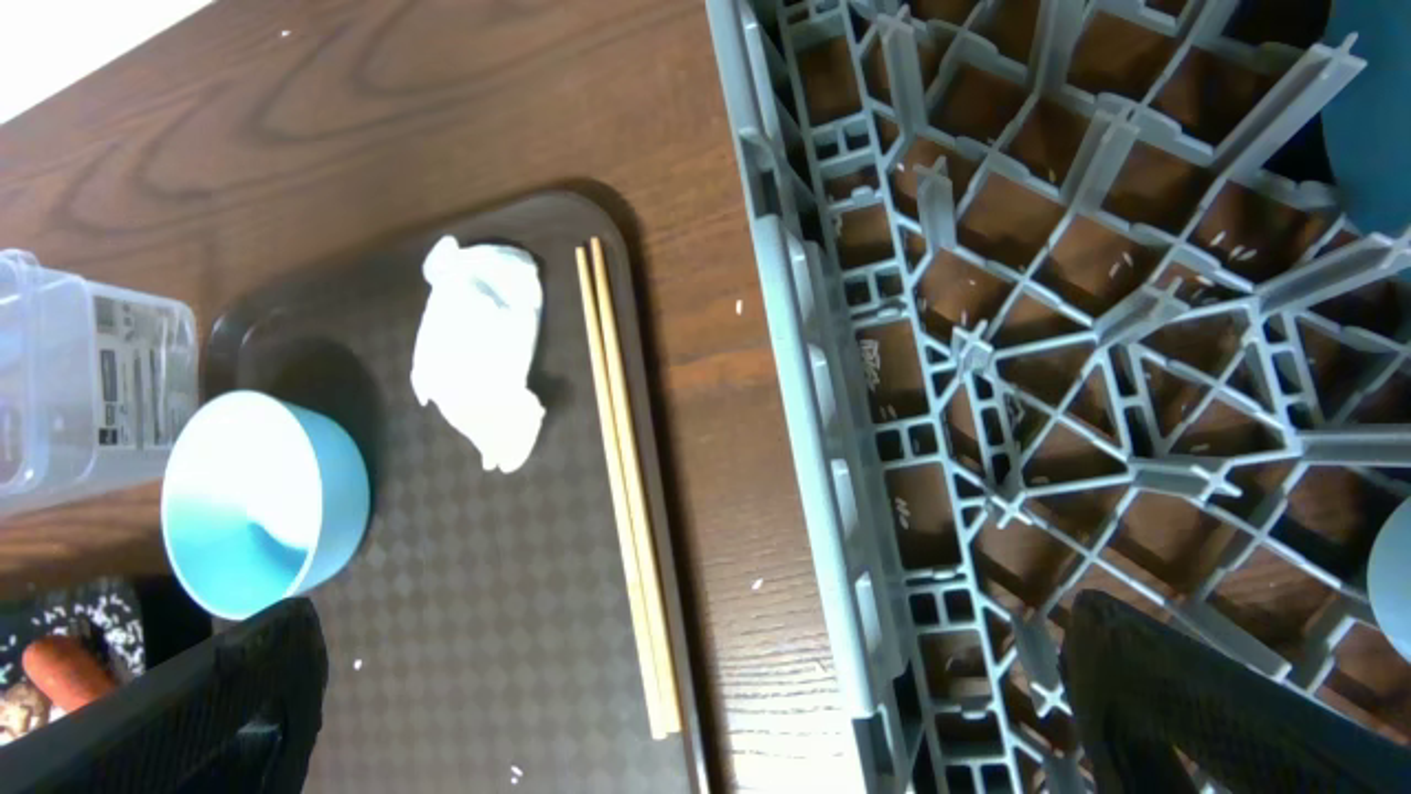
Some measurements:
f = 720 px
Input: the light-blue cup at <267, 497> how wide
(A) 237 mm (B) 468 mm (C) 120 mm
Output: C
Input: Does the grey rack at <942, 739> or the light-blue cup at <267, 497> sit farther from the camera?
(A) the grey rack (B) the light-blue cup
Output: B
